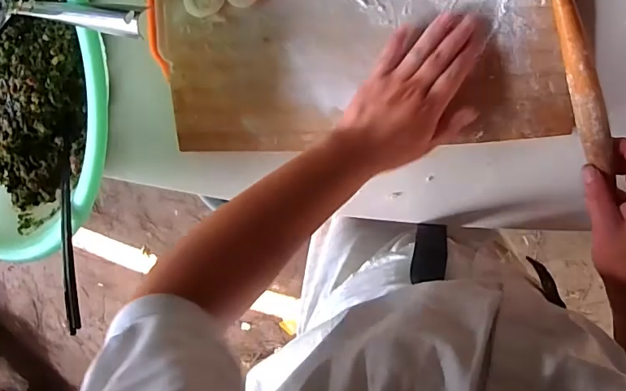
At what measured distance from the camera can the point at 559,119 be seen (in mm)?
441

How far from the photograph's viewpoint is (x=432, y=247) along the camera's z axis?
1.561 ft

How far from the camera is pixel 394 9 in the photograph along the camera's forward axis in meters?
0.421

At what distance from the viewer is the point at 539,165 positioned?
475 millimetres

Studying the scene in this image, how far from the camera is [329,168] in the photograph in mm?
405

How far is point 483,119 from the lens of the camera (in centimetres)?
45.2

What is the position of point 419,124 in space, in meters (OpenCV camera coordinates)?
(0.091, -0.060, 0.419)

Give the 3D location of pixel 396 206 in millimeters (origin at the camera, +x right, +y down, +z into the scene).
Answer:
(88, 12, 523)

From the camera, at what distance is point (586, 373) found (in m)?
0.248

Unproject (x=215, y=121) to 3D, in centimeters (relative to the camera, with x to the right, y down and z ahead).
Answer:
(-9.8, -7.0, 48.9)

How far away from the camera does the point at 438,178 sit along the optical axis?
50.1 cm

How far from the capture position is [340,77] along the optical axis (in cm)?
45.1
